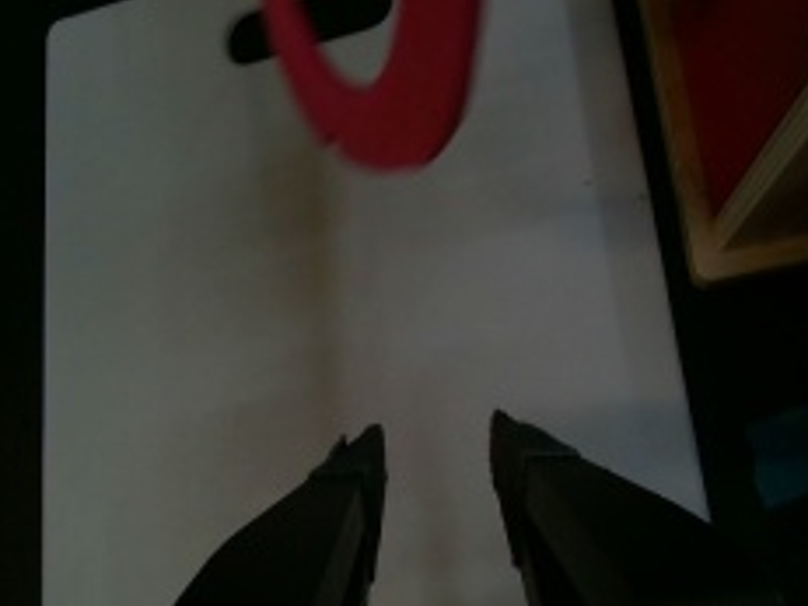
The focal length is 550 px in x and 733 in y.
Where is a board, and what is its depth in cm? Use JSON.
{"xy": [383, 288], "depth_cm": 22.5}
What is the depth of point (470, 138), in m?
0.230
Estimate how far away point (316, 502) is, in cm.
10.1
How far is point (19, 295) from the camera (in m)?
0.249
